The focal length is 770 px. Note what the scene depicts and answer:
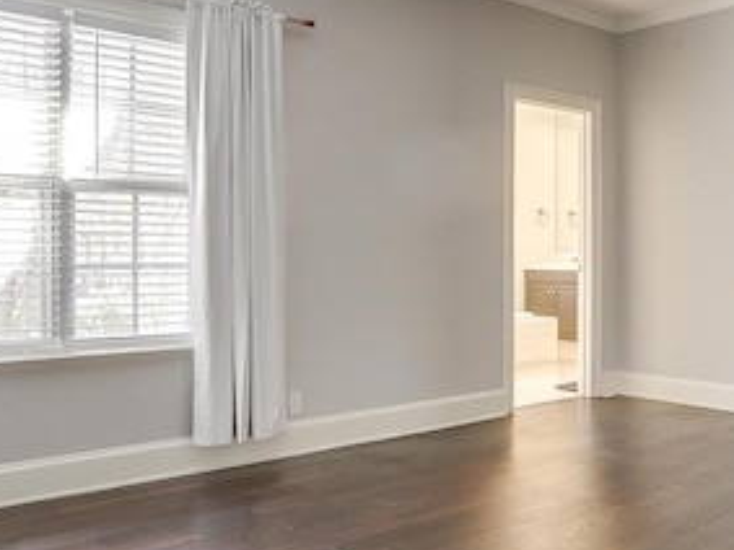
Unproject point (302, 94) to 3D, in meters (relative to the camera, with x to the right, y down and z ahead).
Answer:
(-0.34, -1.03, 4.47)

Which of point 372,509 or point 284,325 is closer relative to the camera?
point 372,509

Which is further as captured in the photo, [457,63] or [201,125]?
[457,63]

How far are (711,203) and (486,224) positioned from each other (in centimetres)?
173

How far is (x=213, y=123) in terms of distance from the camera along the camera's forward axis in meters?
4.07

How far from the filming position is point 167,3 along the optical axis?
4071 millimetres

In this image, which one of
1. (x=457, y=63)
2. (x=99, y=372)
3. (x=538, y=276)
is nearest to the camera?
(x=99, y=372)

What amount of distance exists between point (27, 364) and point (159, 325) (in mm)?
619

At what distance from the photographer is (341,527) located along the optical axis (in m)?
3.26

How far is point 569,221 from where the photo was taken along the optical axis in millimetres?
9290

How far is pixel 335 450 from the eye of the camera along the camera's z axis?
4.56 metres

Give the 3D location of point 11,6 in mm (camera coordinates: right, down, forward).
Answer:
(-1548, -1198, 3693)

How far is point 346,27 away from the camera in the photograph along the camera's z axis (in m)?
4.63

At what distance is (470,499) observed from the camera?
3.56 m

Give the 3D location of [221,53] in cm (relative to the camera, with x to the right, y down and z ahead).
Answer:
(-72, -114, 410)

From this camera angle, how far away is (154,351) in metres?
4.06

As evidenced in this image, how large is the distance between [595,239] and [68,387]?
3.88 m

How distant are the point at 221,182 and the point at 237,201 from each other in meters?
0.12

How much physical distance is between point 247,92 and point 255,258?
875mm

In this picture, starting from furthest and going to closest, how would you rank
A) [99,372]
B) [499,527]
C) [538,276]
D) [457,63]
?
[538,276] → [457,63] → [99,372] → [499,527]

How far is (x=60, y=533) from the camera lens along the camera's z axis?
3347 mm

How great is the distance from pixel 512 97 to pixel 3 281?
11.1 ft

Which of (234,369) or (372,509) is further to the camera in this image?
(234,369)
